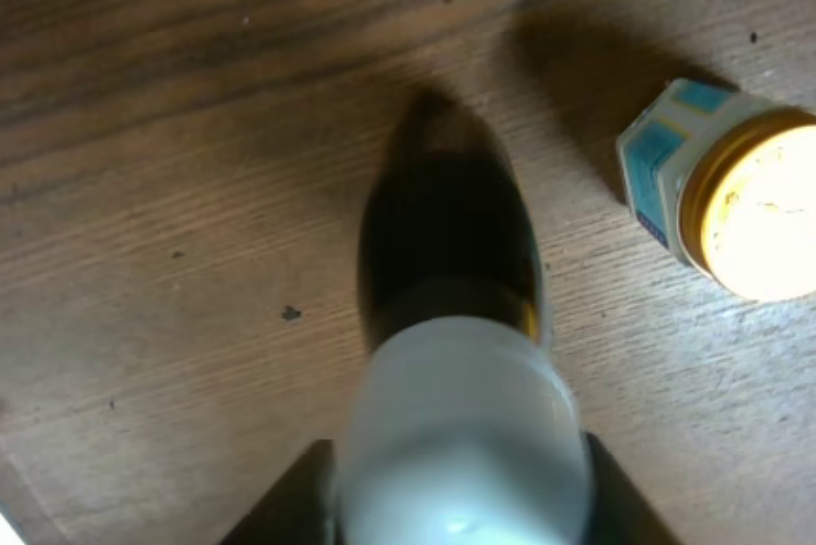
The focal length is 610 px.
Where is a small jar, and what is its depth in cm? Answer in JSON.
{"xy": [756, 183], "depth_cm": 12.1}
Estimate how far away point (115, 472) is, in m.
0.205
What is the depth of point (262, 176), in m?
0.166
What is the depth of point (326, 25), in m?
0.151
